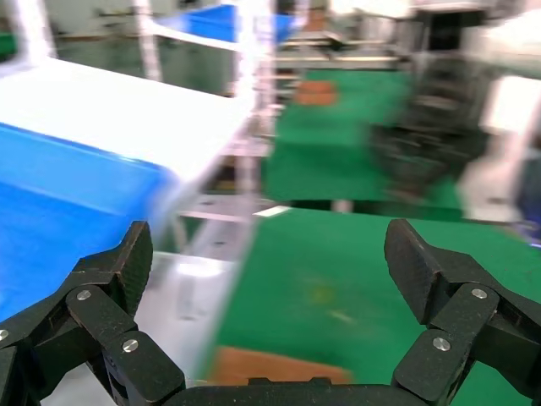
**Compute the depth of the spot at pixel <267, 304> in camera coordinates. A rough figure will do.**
Estimated at 667 mm.

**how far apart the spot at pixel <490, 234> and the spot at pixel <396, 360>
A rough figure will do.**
Roughly 445 mm.

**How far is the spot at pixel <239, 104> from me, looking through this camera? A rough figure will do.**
About 705 mm from the camera.

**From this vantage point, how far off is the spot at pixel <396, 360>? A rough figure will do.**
Around 575 mm.

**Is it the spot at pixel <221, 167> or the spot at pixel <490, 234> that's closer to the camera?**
That's the spot at pixel <490, 234>.

